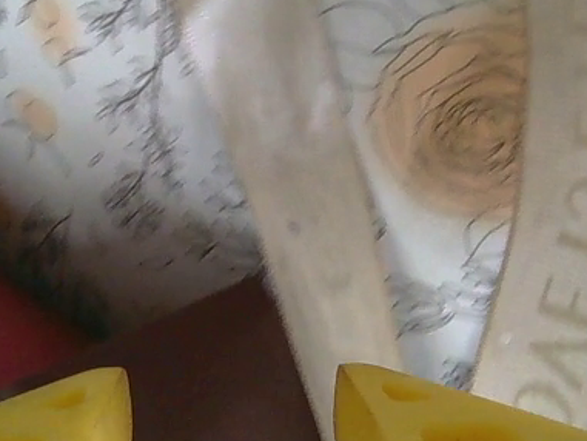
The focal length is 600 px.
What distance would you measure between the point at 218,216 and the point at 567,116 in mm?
76

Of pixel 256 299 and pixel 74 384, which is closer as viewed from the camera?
pixel 74 384

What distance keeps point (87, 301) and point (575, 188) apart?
5.51 inches

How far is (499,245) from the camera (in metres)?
0.117

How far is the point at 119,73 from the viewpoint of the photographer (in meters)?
0.125

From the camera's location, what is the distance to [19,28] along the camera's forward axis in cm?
12.8

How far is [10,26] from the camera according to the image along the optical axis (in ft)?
0.421

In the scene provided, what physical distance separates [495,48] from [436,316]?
0.061 m

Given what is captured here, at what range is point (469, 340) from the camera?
134 mm

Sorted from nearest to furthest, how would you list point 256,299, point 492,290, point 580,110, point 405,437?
point 405,437, point 580,110, point 492,290, point 256,299

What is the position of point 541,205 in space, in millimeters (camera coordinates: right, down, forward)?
(42, -3, 107)

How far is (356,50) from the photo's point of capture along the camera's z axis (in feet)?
0.339

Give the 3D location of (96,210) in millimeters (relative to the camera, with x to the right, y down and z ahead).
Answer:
(-52, -3, 156)

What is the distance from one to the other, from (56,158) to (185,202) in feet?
0.126

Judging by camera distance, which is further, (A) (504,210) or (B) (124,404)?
(A) (504,210)

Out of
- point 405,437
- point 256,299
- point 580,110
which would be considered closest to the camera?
point 405,437

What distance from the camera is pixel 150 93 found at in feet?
0.411

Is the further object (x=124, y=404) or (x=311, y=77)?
(x=311, y=77)

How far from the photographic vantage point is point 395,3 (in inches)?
3.78

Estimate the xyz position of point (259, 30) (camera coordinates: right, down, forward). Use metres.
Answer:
(-0.006, -0.035, 0.107)

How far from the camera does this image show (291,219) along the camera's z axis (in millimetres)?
132

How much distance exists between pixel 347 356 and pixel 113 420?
0.250 feet

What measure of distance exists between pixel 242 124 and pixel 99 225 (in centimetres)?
6.1
